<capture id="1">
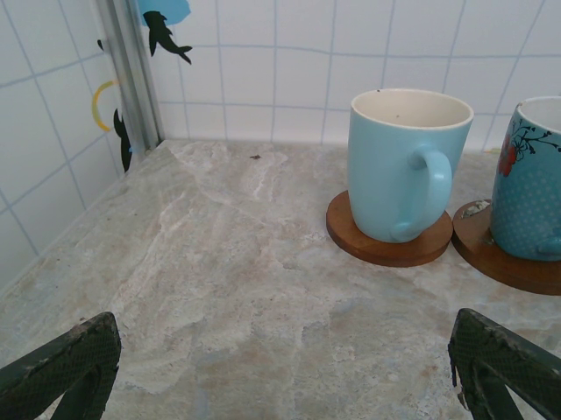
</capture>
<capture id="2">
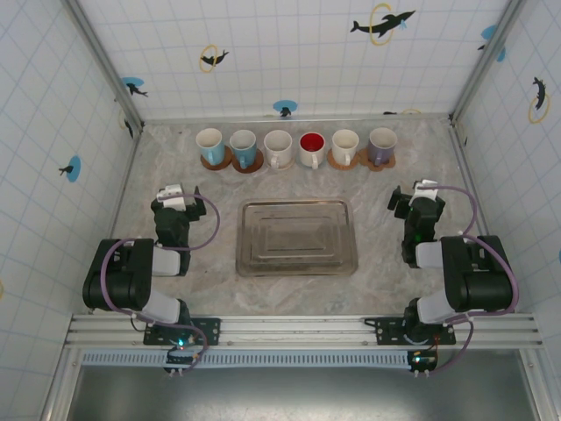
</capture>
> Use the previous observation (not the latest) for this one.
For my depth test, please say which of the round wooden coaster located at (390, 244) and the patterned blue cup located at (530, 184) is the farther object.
Of the two, the round wooden coaster located at (390, 244) and the patterned blue cup located at (530, 184), the farther is the round wooden coaster.
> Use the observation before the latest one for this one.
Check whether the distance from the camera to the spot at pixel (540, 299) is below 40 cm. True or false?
True.
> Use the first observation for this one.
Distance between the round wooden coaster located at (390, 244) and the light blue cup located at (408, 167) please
Measured in 3D, the distance from the round wooden coaster located at (390, 244) to the light blue cup located at (408, 167) is 8.1 cm.
